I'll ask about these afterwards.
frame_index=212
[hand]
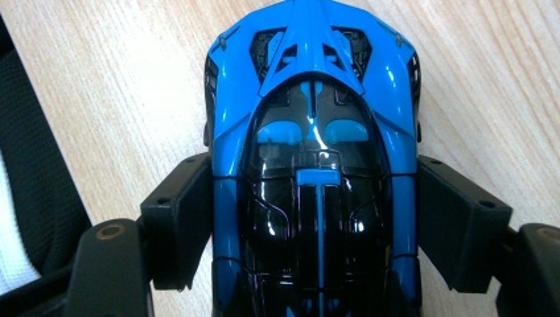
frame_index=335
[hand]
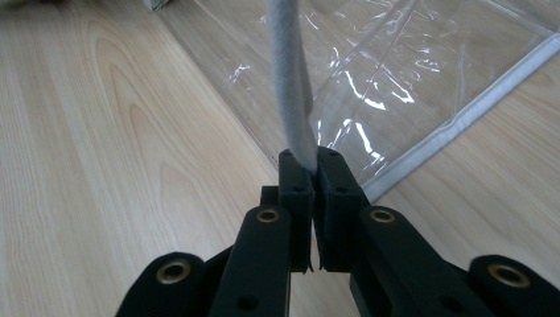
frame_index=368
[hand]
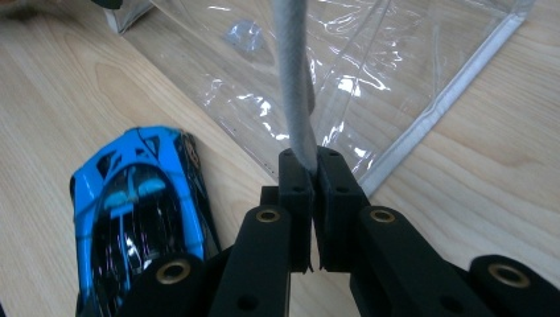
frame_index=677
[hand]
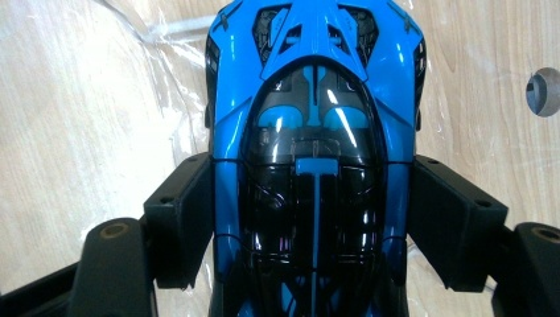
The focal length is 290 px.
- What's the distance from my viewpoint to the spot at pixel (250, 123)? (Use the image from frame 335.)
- 18.7 centimetres.
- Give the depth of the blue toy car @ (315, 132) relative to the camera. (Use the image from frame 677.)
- 7.5 centimetres.
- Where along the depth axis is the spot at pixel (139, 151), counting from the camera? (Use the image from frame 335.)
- 18.8 centimetres.
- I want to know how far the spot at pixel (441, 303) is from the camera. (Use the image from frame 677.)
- 29.0 centimetres.
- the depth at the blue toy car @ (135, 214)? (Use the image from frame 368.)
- 14.1 centimetres.
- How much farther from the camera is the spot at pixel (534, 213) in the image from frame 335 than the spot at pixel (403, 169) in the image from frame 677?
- 6.3 centimetres.
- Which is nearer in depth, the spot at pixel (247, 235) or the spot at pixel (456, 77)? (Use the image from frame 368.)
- The spot at pixel (247, 235).
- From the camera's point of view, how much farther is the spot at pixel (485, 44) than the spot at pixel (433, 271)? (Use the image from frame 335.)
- 13.9 centimetres.
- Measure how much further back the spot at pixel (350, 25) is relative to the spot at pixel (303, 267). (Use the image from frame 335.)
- 13.4 centimetres.
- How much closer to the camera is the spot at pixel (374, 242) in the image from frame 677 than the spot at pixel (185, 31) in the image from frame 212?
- 3.8 centimetres.
